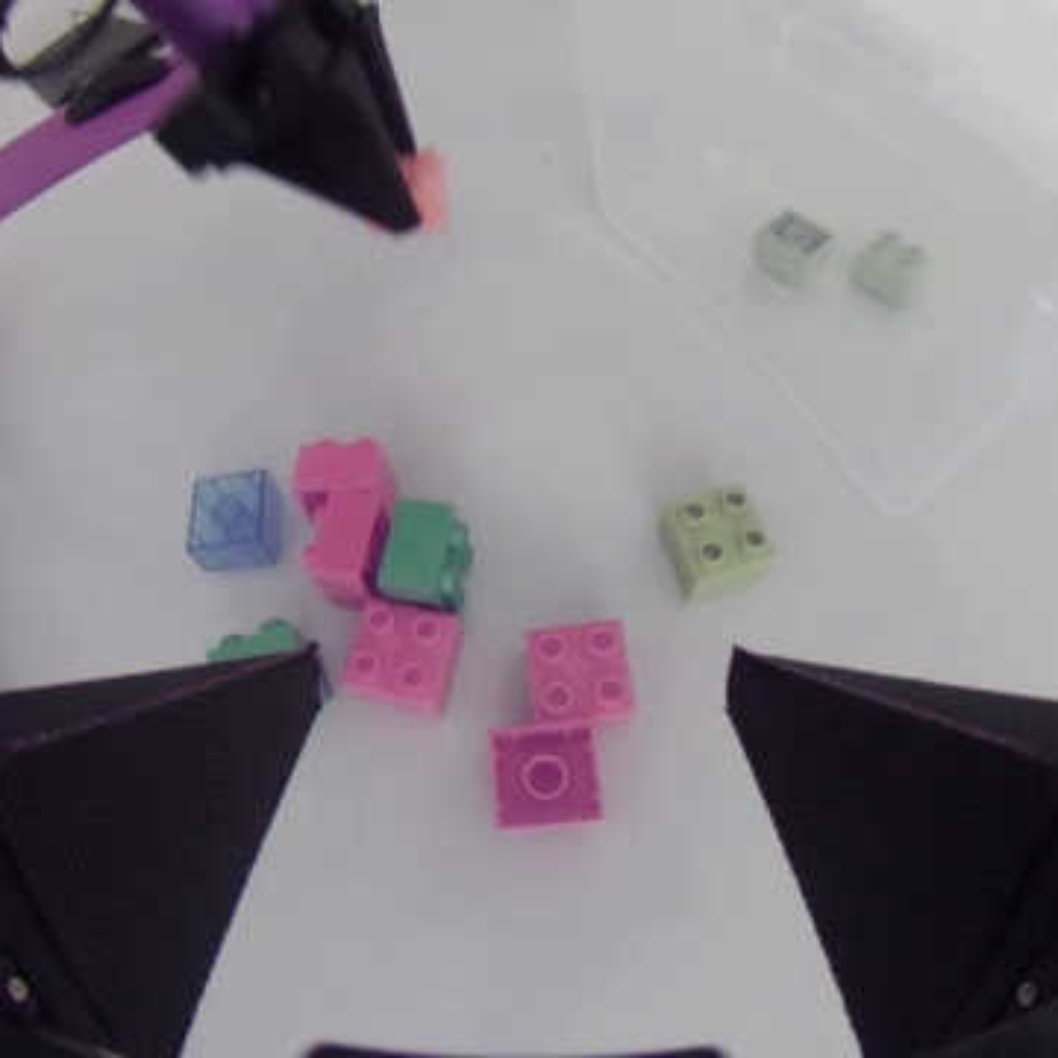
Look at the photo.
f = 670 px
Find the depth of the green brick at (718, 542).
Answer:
21.9 centimeters from the camera.
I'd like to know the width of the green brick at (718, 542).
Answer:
Best guess: 3.4 centimeters.
